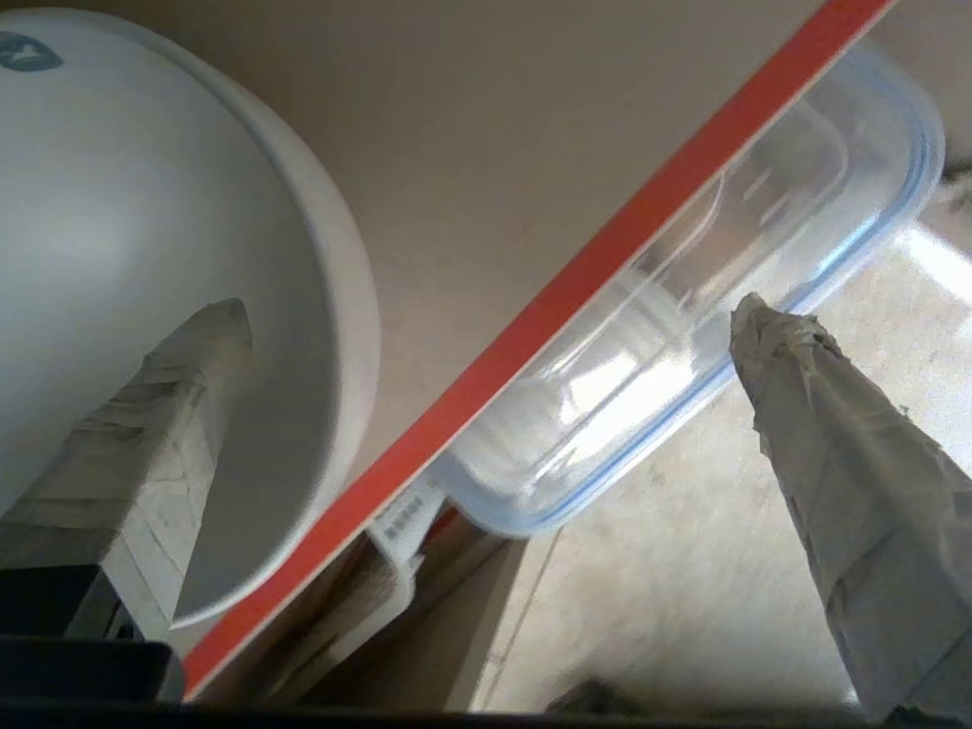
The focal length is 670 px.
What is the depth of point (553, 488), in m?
0.374
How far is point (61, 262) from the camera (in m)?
0.159
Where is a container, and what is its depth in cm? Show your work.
Position in the image: (787, 220)
Opposite edges: (471, 517), (922, 95)
Size in the image = √((922 - 471)² + (517 - 95)²) = 618 px
Real size ≈ 30.5 cm
Distance = focal length × real size / size in the image = 670 × 30.5 / 618 = 33.1 cm
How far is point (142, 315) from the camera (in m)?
0.166
